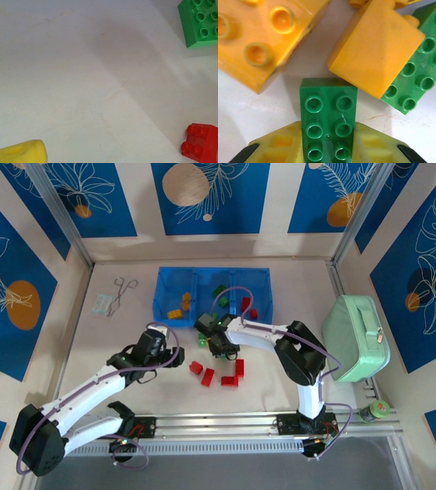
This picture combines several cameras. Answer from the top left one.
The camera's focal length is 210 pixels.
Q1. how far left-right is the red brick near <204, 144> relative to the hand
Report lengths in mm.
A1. For the red brick near <204, 144>: 59mm to the right.

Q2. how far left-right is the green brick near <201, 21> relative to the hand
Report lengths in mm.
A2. For the green brick near <201, 21>: 66mm to the right.

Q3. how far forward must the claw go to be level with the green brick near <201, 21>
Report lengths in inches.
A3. Roughly 4.9in.

